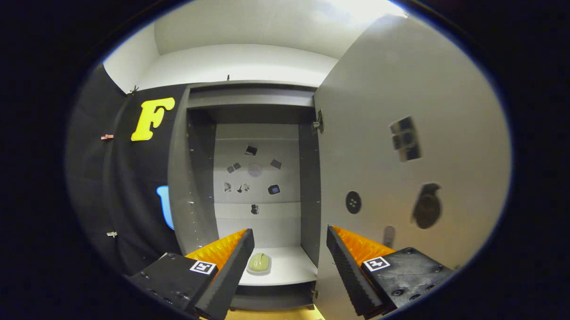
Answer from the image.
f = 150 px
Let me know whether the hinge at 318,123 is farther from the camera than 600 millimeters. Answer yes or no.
No
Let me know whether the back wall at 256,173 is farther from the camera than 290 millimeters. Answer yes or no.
Yes
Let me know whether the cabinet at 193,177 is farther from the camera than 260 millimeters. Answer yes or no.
Yes
